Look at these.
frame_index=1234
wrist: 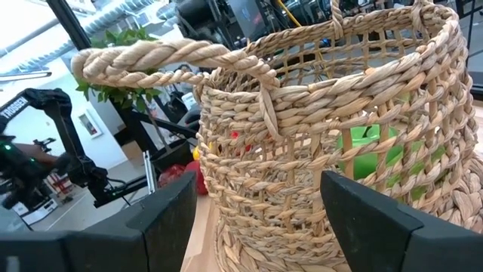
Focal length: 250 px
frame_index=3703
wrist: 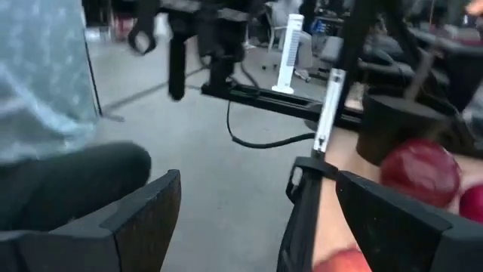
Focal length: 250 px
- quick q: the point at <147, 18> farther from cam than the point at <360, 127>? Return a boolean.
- false
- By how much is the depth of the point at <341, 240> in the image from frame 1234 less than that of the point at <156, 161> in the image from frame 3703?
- 148.0 cm
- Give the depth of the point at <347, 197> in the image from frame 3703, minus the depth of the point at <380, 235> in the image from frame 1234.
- 2.8 cm
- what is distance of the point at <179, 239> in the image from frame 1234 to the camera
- 8.2 cm
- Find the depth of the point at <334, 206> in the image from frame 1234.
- 9.3 cm
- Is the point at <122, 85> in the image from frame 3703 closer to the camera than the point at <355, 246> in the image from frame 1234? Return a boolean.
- false
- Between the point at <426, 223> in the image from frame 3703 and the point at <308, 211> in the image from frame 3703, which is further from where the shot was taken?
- the point at <308, 211> in the image from frame 3703
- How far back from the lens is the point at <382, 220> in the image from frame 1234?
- 6.8 cm
